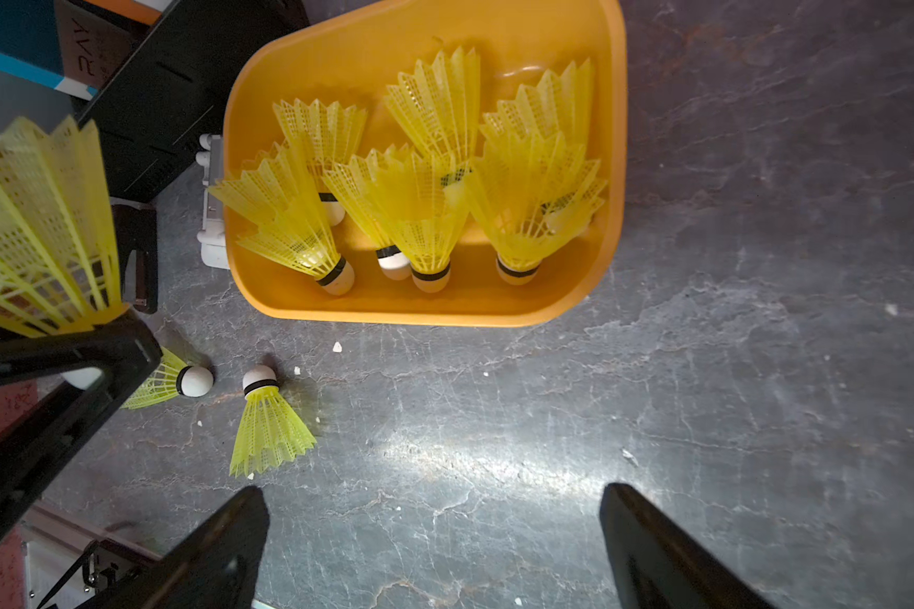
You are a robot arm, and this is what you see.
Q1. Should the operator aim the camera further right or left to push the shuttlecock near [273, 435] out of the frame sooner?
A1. right

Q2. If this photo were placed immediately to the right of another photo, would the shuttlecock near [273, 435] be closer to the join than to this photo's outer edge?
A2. yes

